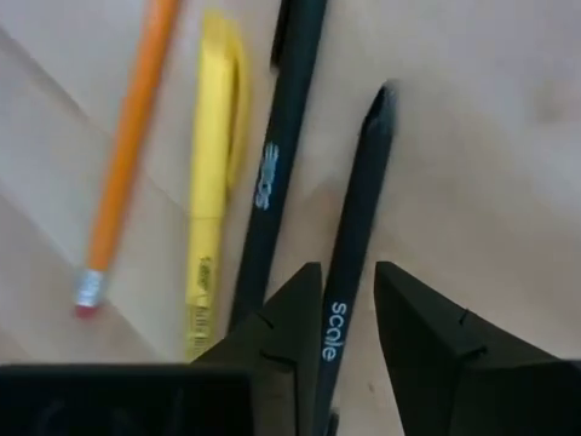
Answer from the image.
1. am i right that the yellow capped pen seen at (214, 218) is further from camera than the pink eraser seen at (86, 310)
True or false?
false
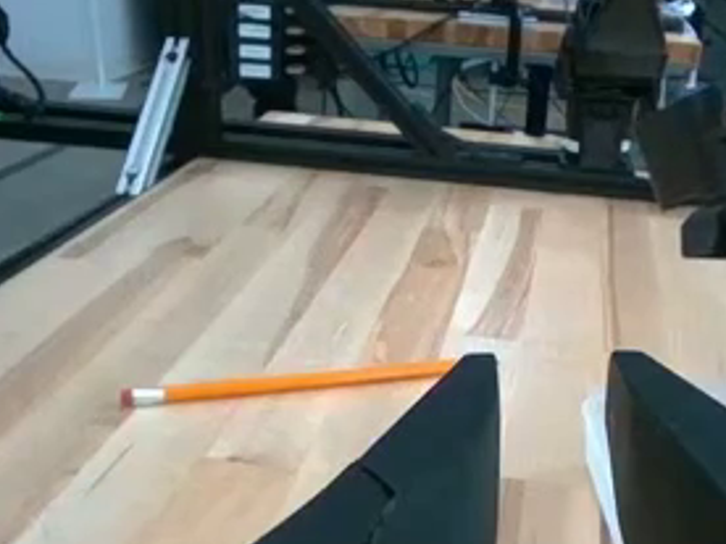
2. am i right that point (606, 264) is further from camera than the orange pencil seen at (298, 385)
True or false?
true
